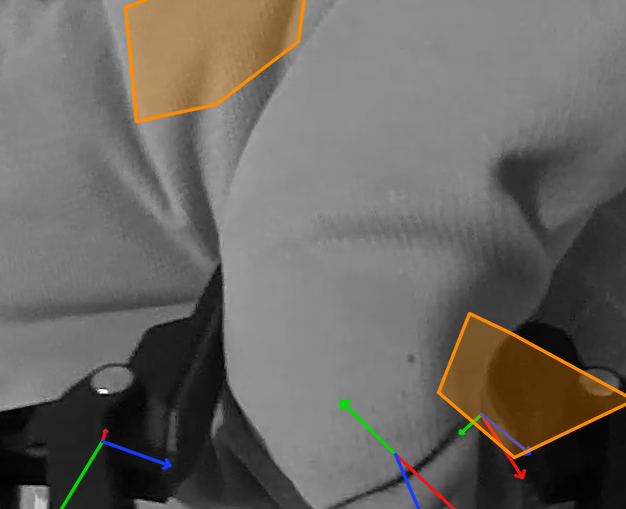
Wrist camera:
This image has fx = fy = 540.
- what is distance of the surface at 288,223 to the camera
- about 7.8 centimetres
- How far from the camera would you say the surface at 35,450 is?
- about 6.9 centimetres
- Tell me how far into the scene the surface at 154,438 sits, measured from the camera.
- about 7.5 centimetres
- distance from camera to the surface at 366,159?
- about 7.3 centimetres
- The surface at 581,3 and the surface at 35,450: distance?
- about 10.4 centimetres
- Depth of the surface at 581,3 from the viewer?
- about 6.6 centimetres
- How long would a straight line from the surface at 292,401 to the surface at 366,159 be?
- about 3.6 centimetres
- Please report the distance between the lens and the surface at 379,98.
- about 7.4 centimetres
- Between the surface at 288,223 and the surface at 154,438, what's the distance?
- about 3.8 centimetres
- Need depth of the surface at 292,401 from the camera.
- about 7.7 centimetres
